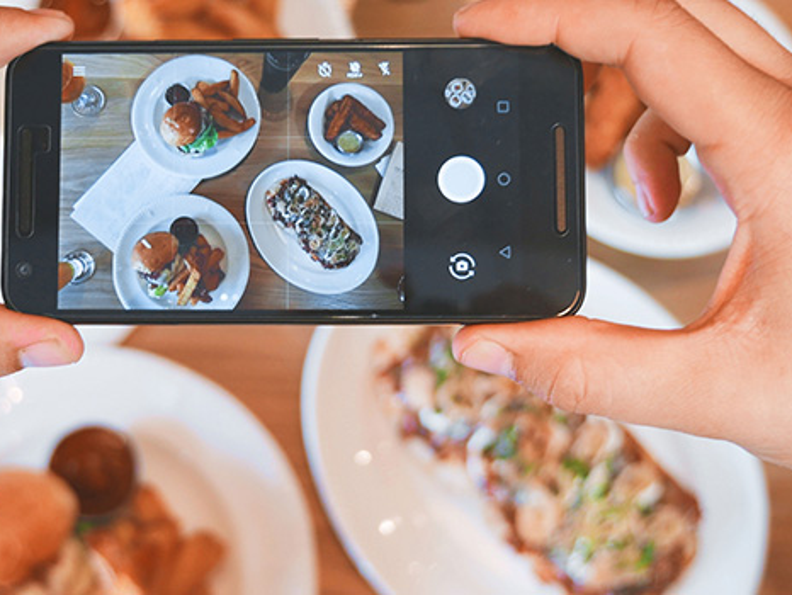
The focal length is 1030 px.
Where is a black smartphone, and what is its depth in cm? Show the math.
Position in the image: (293, 184)
Opposite edges: (7, 184), (578, 184)
Span in pixels = 578 - 7 = 571 px
Actual span ≈ 15.8 cm
Depth = focal length × actual span / span in pixels = 1030 × 15.8 / 571 = 28.5 cm
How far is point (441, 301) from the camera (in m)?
0.282
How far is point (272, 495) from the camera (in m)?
0.385
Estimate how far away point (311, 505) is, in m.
0.399
